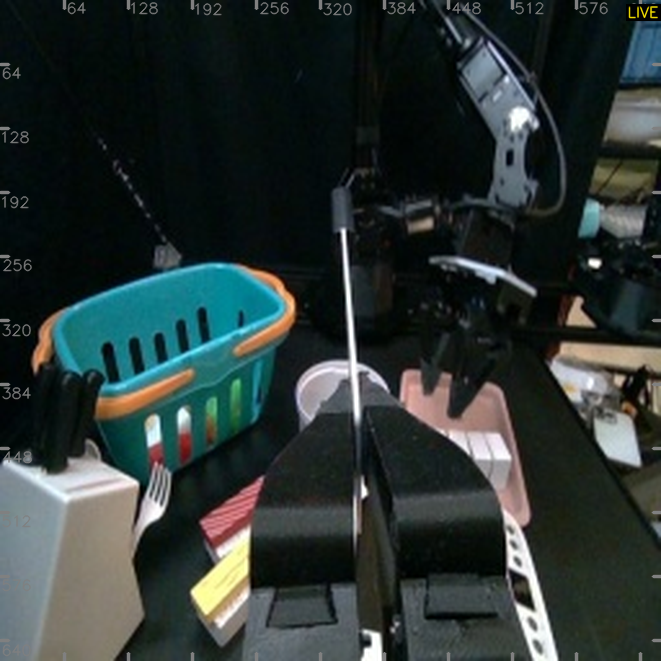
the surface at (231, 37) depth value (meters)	0.815
